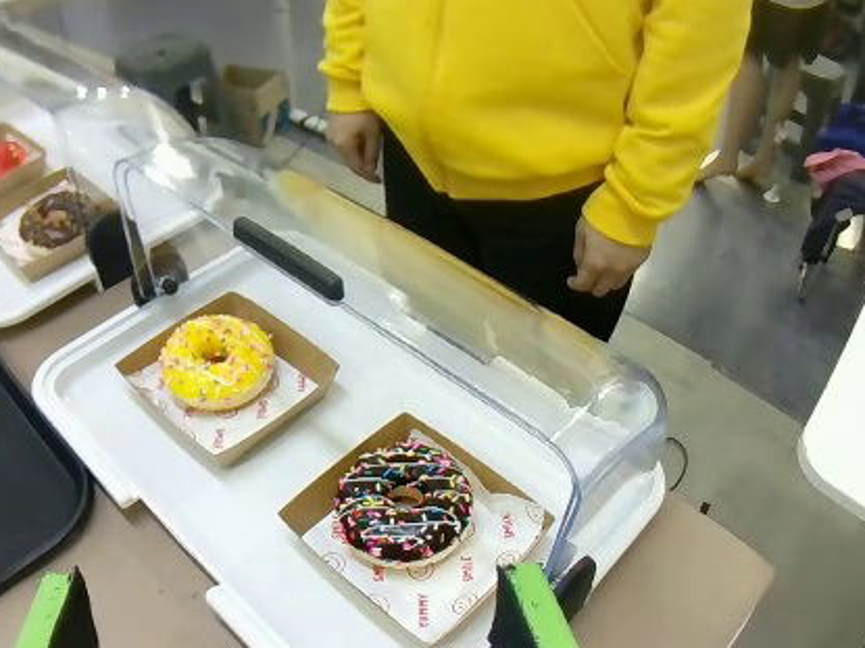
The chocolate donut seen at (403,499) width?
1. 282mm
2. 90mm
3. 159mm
2

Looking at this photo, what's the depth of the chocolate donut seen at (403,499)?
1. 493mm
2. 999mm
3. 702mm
1

